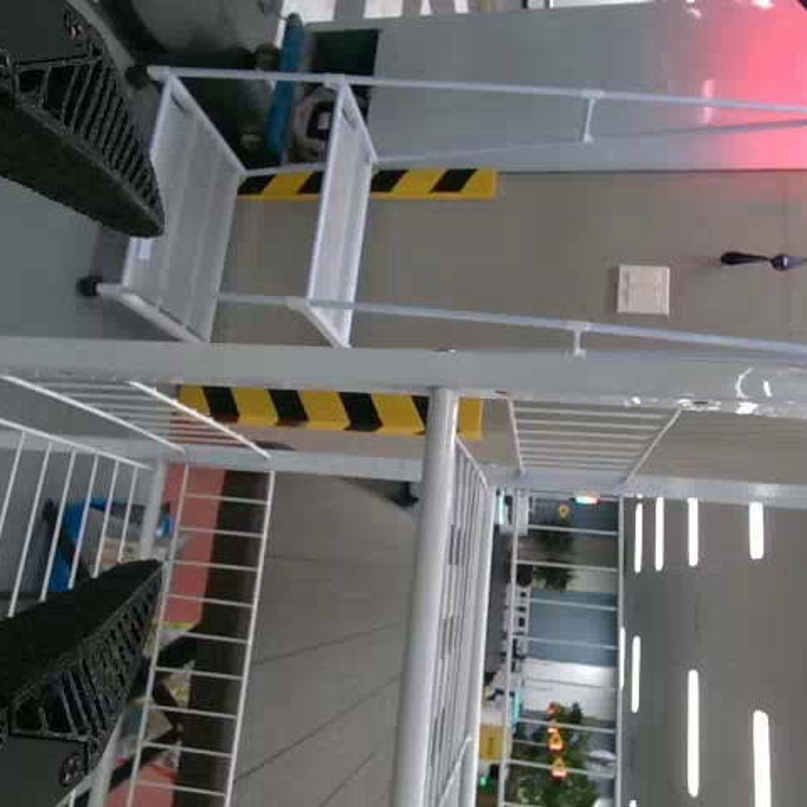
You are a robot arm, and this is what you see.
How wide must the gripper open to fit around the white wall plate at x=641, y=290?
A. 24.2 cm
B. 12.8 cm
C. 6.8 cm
B. 12.8 cm
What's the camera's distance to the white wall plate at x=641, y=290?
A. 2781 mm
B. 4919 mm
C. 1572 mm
C. 1572 mm
